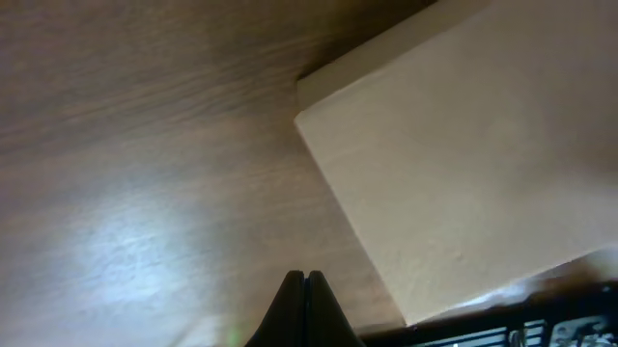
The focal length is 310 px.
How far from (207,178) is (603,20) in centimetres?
27.2

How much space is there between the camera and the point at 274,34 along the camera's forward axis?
0.228 meters

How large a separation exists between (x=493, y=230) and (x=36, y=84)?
323 millimetres

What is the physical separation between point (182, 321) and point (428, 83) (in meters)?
0.358

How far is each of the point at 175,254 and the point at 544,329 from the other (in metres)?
0.431

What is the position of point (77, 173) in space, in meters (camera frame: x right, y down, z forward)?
(-0.199, 0.000, 0.266)

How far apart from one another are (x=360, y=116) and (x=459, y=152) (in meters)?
0.052

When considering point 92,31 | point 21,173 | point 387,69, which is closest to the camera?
point 387,69

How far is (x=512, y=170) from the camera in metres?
0.154

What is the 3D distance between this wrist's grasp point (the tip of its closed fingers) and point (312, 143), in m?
0.080

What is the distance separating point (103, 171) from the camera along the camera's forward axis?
0.267 m

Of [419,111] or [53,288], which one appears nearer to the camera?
[419,111]

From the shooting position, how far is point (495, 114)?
0.152 m

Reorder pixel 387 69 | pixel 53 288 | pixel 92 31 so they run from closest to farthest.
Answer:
pixel 387 69 < pixel 92 31 < pixel 53 288

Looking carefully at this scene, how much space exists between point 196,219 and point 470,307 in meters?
0.338

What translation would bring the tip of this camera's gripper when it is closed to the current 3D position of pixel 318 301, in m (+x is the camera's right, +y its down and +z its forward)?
(0.003, -0.005, -0.023)

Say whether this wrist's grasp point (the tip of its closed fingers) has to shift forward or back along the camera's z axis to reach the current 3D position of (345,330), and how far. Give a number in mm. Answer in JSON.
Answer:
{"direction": "back", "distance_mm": 35}

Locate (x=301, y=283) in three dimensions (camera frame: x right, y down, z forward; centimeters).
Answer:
(-0.2, 2.9, 8.2)

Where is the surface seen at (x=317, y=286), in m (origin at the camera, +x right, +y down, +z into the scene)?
(0.002, 0.029, 0.080)

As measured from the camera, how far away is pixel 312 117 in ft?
0.504

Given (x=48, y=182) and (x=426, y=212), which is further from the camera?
(x=48, y=182)

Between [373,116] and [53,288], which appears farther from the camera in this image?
[53,288]

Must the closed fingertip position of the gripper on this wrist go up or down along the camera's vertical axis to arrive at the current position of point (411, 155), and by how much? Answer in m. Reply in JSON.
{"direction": "up", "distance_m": 0.043}

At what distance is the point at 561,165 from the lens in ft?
0.498

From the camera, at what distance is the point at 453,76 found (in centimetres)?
15.0

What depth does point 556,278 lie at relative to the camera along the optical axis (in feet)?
1.202

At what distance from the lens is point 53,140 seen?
252 millimetres
